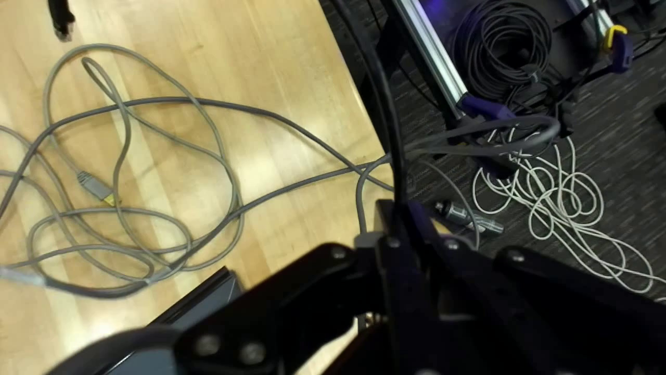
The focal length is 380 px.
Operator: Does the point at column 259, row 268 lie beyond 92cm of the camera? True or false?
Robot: false
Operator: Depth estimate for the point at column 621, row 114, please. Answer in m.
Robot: 1.620m
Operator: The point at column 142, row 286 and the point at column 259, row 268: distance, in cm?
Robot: 13.2cm
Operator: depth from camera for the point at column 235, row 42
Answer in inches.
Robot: 18.9in
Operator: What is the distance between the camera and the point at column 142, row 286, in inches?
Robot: 17.0in
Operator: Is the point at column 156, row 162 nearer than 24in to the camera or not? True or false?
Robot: true
